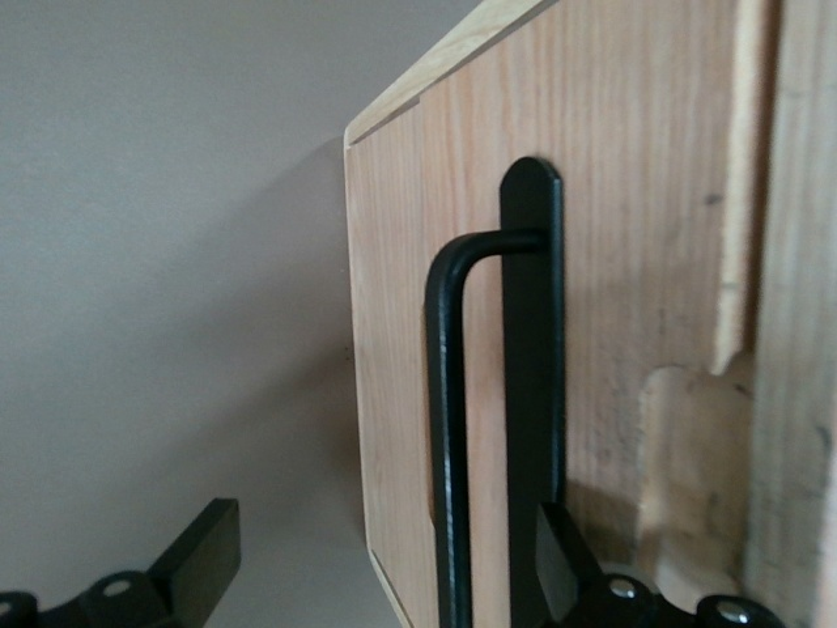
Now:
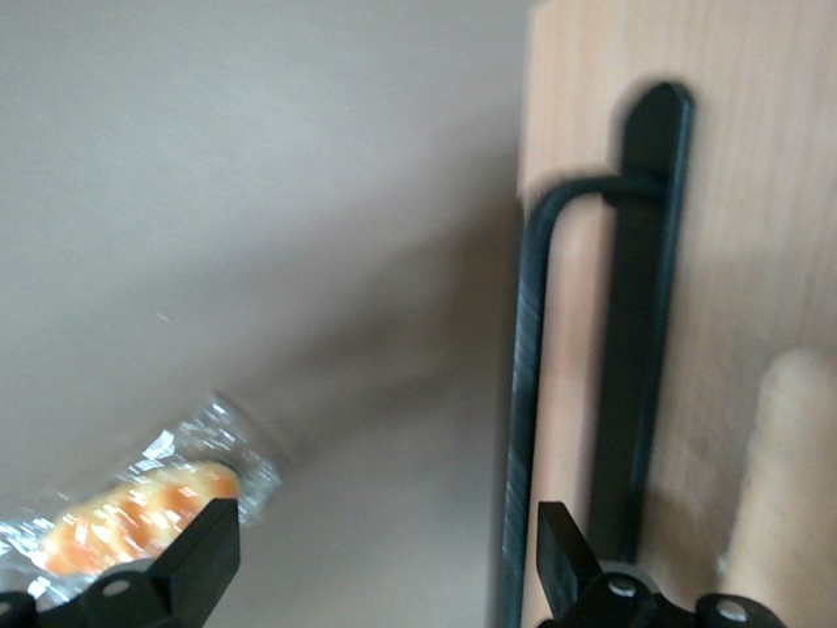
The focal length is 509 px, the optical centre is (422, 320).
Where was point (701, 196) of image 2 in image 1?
moved
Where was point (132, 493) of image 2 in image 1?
out of view
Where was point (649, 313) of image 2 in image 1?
moved
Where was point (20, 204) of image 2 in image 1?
out of view
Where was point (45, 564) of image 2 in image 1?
out of view
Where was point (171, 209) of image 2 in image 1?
out of view
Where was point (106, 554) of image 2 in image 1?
out of view
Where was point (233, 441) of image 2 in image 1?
out of view
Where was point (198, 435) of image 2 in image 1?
out of view
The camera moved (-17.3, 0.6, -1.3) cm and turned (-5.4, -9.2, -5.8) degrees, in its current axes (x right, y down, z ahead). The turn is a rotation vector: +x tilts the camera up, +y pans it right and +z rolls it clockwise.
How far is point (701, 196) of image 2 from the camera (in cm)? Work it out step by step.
Match in image 1: it moved, so can't triangulate
Estimated depth ≈ 11.8 cm
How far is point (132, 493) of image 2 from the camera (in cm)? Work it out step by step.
Match in image 1: out of view, so can't triangulate
Estimated depth ≈ 34.5 cm
